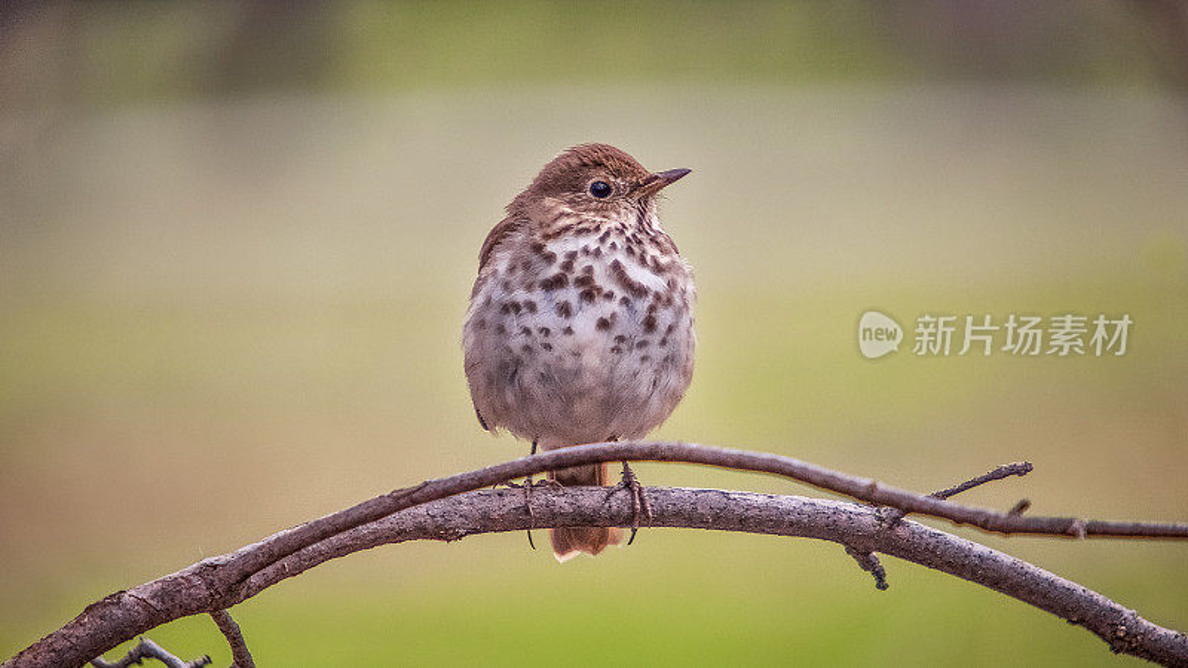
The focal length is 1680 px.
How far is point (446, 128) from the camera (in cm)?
72.7
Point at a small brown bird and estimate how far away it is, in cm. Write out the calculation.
Pixel: (581, 316)
Edge pixels: (563, 560), (593, 144)
Size in pixels = sqrt((593 - 563)**2 + (560 - 144)**2) = 417 px
Actual size ~ 15.0 cm
Distance from the camera = focal length * actual size / size in pixels = 1680 * 15.0 / 417 = 60.4 cm
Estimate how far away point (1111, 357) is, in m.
0.686
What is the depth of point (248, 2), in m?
0.712
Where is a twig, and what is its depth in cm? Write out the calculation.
Pixel: (971, 484)
Edge pixels: (885, 515), (1031, 465)
Size in pixels = sqrt((1031 - 885)**2 + (515 - 465)**2) = 154 px
Actual size ~ 4.5 cm
Distance from the camera = focal length * actual size / size in pixels = 1680 * 4.5 / 154 = 49.1 cm
